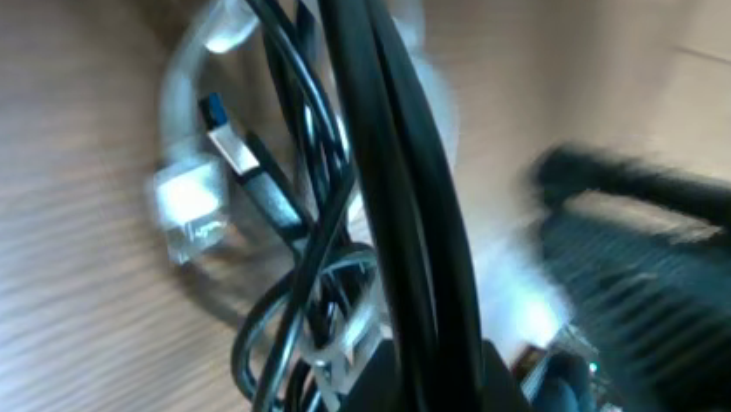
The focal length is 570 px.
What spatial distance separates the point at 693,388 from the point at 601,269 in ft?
0.117

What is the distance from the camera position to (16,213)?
0.390ft

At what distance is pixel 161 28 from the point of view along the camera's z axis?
12.6 cm

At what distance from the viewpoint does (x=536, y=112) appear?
34.9 cm

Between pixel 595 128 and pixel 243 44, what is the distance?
1.452 ft

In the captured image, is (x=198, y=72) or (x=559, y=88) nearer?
(x=198, y=72)

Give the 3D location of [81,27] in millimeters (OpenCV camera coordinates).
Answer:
(-54, -34, 113)

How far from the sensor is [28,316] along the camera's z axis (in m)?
0.131

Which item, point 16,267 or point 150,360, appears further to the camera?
point 150,360

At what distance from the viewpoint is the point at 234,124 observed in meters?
0.148

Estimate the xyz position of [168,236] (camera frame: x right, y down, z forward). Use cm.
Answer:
(-4.9, 0.7, 15.2)

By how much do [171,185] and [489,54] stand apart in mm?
171

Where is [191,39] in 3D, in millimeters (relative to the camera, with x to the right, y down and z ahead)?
(-39, -38, 132)

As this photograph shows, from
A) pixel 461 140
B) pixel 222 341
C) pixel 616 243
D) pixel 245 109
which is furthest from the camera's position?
pixel 461 140

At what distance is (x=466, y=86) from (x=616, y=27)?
25.4 cm

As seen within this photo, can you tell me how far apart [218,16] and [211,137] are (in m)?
0.029

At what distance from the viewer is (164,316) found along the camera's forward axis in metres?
0.163

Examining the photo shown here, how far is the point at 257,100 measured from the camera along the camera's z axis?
156mm

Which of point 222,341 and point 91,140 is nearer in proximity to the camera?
point 91,140

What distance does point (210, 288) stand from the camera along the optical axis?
6.80 inches

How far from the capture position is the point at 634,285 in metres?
0.124

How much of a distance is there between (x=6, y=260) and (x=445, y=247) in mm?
94

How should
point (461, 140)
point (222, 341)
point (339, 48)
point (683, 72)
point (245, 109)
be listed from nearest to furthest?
point (339, 48) → point (245, 109) → point (222, 341) → point (461, 140) → point (683, 72)
